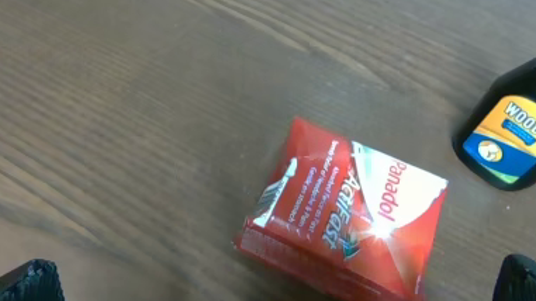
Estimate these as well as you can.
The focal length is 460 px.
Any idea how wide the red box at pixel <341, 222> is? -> 7.9 centimeters.
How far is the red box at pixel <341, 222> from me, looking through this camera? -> 20.3 centimeters.
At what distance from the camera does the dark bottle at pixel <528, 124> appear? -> 23.4 centimeters.
